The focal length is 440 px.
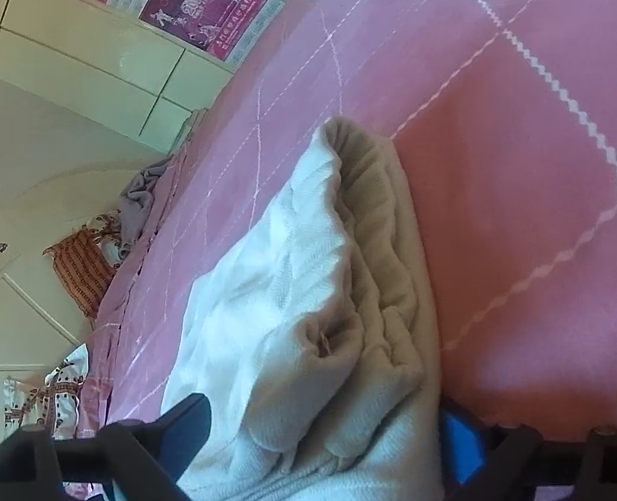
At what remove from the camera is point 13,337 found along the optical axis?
1.207m

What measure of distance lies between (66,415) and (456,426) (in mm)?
1125

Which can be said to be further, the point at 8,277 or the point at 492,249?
the point at 8,277

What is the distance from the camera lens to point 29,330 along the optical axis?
1.258 metres

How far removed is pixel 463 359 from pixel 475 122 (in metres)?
0.117

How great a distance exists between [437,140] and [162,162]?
5.207 ft

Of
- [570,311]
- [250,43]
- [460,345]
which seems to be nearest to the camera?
[570,311]

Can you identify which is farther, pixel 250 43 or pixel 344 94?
pixel 250 43

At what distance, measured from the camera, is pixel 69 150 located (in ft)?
6.091

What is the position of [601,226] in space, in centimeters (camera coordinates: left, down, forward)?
(-9.2, -1.0, 11.7)

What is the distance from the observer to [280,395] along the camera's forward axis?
11.8 centimetres

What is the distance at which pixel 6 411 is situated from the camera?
1.060 m

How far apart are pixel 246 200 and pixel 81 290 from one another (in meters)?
1.109

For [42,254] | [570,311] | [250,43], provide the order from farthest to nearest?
1. [250,43]
2. [42,254]
3. [570,311]

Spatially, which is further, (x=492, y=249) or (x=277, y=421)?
(x=492, y=249)

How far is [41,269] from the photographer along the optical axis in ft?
4.630

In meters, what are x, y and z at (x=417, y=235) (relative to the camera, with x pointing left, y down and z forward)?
(-0.045, -0.007, 0.181)

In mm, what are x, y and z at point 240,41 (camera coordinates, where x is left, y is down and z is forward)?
(313, -959, 1836)

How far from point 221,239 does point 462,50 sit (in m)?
0.385

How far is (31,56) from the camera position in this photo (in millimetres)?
1766

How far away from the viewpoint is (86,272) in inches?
54.64

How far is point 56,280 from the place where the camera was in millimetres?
1425

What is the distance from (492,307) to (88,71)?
228.1 cm
